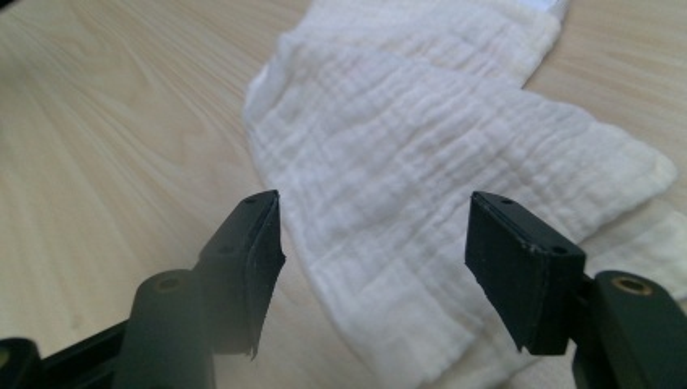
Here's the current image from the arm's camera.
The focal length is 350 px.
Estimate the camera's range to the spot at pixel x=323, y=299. 0.148 meters
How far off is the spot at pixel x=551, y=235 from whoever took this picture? 0.074 meters
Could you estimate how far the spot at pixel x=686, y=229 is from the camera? 0.130 meters
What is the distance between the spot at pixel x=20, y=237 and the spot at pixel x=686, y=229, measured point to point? 0.325 meters
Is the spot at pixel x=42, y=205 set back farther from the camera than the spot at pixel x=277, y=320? yes
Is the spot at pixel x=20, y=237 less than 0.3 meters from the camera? yes
